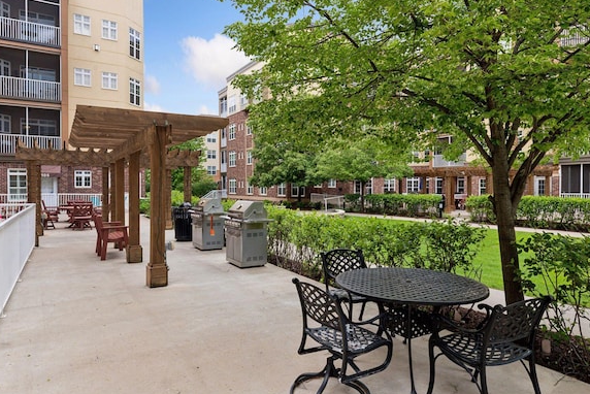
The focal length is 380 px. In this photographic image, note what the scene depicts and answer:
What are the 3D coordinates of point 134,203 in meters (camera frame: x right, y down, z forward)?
(-3.71, 0.15, 8.85)

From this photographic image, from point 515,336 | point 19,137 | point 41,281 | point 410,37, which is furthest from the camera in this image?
point 19,137

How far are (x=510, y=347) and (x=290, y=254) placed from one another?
19.4ft

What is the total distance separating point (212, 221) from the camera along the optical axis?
10.9 meters

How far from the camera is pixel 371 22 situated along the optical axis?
4.64 metres

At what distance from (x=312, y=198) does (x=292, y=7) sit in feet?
92.1

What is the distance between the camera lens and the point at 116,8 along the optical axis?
79.3 ft

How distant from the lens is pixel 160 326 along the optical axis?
493cm

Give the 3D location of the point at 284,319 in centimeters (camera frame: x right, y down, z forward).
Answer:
(-14, 164, 514)

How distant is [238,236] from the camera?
850 centimetres

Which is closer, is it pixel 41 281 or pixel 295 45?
pixel 295 45

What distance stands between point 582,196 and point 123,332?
26.5 metres

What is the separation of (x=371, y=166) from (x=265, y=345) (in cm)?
2114

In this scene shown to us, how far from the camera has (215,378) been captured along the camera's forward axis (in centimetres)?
358

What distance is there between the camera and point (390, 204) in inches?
976

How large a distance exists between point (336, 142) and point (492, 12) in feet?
9.85

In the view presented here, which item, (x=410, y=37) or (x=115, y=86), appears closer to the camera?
(x=410, y=37)

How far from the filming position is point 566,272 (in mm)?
3608

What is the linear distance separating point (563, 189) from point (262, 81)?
25.4 m

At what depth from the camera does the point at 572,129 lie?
3715 mm

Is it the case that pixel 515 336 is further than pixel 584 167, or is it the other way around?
pixel 584 167

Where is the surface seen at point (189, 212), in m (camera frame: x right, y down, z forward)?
(-3.66, 0.55, 13.23)

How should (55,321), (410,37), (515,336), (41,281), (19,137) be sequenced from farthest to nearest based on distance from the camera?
(19,137) > (41,281) > (55,321) > (410,37) > (515,336)
